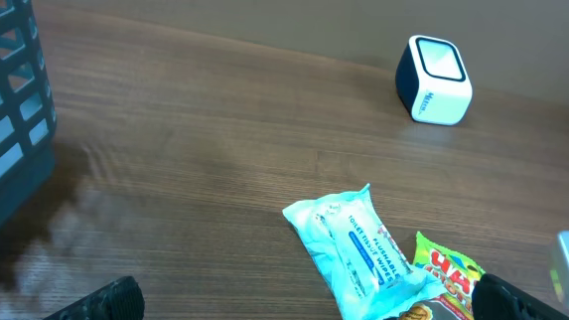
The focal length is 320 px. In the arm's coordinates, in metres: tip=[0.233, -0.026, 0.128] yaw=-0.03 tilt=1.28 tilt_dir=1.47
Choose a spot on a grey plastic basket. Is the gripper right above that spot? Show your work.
Grey plastic basket: at (23, 112)
Spot straight below the gripper: below the image
Gap right in the image ≈ -0.185 m
Gap up in the image ≈ 0.143 m
Image right, in the arm's axes = (cos(yaw), sin(yaw)) = (cos(-0.03), sin(-0.03)) = (1.000, -0.030)
Image up, in the arm's axes = (-sin(yaw), cos(yaw)) = (0.030, 1.000)
Move = gap right × image right + gap up × image up = -0.185 × (1.000, -0.030) + 0.143 × (0.030, 1.000) = (-0.181, 0.149) m
Goal = tip + move = (0.233, -0.026) + (-0.181, 0.149) = (0.052, 0.123) m
Distance to move = √((-0.181)² + 0.149²) = 0.234 m
Lined up (within 0.02 m)? 0.234 ≥ 0.02, so no
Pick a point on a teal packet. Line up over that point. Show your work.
Teal packet: at (378, 284)
Spot straight below the gripper: below the image
Gap right in the image ≈ 0.070 m
Gap up in the image ≈ 0.065 m
Image right, in the arm's axes = (cos(yaw), sin(yaw)) = (cos(-0.03), sin(-0.03)) = (1.000, -0.030)
Image up, in the arm's axes = (-sin(yaw), cos(yaw)) = (0.030, 1.000)
Move = gap right × image right + gap up × image up = 0.070 × (1.000, -0.030) + 0.065 × (0.030, 1.000) = (0.072, 0.063) m
Goal = tip + move = (0.233, -0.026) + (0.072, 0.063) = (0.305, 0.037) m
Distance to move = √(0.072² + 0.063²) = 0.096 m
Lined up before moving (within 0.02 m)? 0.096 ≥ 0.02, so no
